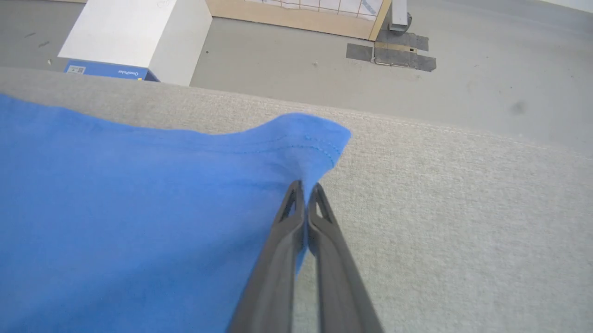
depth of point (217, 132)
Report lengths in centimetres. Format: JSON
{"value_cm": 20}
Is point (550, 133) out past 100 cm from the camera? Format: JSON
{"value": false}
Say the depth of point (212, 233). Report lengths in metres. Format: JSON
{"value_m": 0.16}
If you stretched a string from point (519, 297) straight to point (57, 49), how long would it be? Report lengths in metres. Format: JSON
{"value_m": 1.11}
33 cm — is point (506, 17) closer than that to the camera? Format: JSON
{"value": false}
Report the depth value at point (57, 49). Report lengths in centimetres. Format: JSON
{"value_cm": 65}
